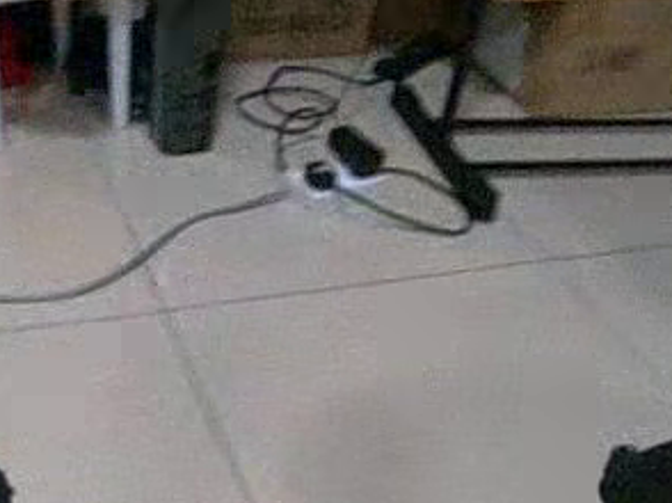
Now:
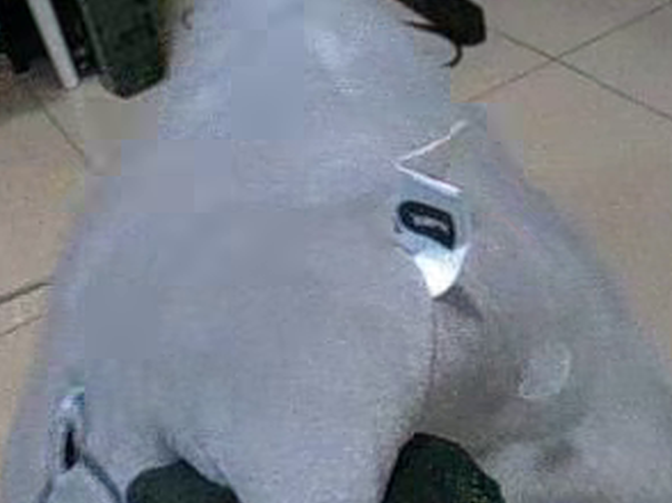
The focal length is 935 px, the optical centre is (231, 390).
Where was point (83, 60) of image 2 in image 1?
[139, 107]
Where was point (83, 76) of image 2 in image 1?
[134, 121]
